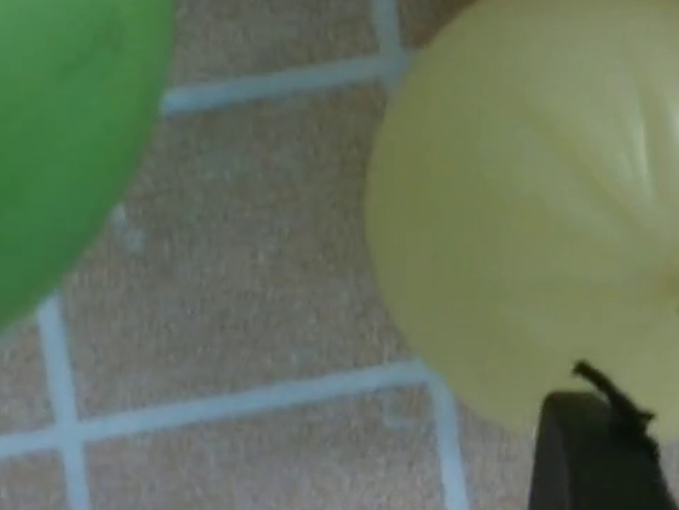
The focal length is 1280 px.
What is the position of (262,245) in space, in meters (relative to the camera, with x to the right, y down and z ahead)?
(-0.010, -0.001, 0.162)

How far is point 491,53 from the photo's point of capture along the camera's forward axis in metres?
0.135

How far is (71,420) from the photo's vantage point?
163 mm

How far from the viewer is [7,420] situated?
16.2 centimetres

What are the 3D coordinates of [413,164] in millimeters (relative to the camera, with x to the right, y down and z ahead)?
(8, -10, 139)

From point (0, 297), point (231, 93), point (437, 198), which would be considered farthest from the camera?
point (231, 93)

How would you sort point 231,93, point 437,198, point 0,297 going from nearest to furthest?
point 0,297 < point 437,198 < point 231,93

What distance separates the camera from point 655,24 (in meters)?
0.133

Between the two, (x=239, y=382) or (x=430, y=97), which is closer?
(x=430, y=97)

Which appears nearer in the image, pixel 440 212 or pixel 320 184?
pixel 440 212

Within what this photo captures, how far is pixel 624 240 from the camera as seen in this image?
131 mm

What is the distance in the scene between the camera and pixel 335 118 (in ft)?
0.529

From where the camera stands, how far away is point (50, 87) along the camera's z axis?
3.94 inches

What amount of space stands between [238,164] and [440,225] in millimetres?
34

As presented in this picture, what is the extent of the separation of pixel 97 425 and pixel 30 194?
66 mm

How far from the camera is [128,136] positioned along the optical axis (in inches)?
4.40

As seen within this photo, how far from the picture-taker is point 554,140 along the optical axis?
13.1cm

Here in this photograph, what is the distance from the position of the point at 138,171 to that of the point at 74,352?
0.080 ft

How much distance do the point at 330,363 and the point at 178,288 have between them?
0.022m

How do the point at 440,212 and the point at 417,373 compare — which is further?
the point at 417,373

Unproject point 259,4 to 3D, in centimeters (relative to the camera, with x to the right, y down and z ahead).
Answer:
(-1.0, -3.1, 15.8)
